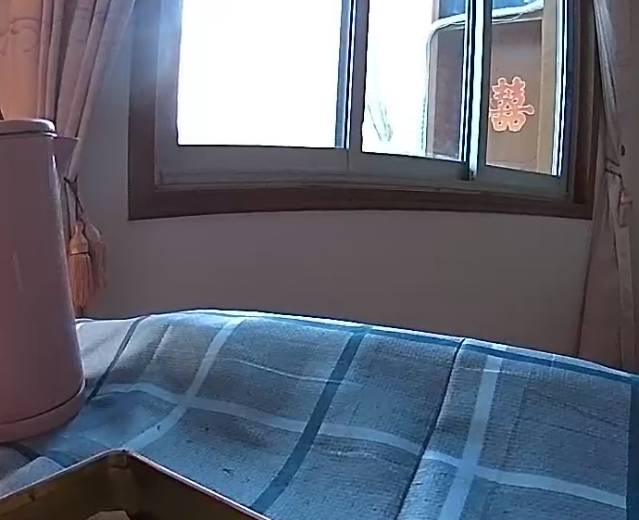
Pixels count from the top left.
From the viewpoint of this photo, point (284, 190) is 1.3 meters away.
A straight line from point (224, 285) to point (83, 97) would be 0.5 meters long.
The depth gap between point (83, 97) and the farther point (182, 43) is 0.3 meters.
In camera coordinates, point (231, 321) has a depth of 0.5 meters.
The camera is separated from point (278, 95) by 1.4 meters.
